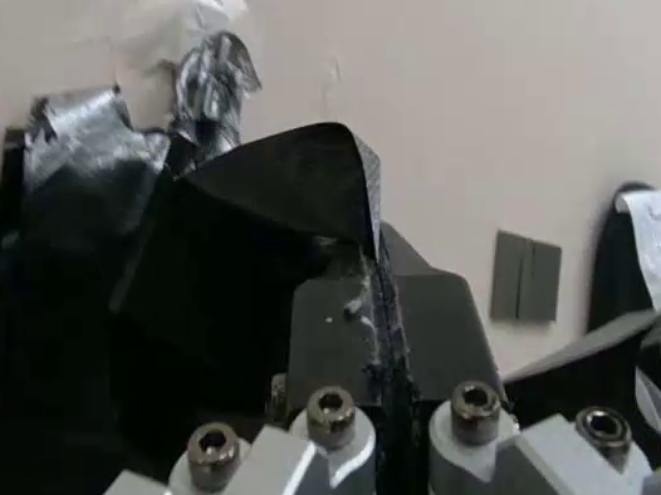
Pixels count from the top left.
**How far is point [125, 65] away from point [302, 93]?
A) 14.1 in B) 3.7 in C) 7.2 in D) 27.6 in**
C) 7.2 in

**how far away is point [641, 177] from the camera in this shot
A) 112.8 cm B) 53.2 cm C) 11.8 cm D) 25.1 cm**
A) 112.8 cm

